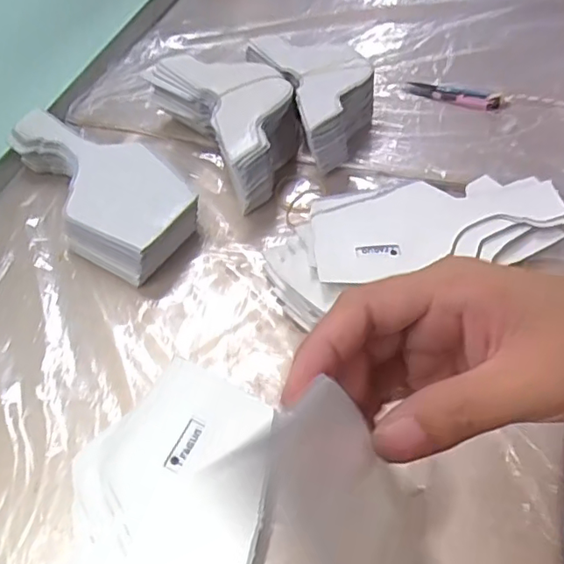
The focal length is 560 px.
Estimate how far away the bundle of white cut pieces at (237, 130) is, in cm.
55.2
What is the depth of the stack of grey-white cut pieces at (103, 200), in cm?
51.2
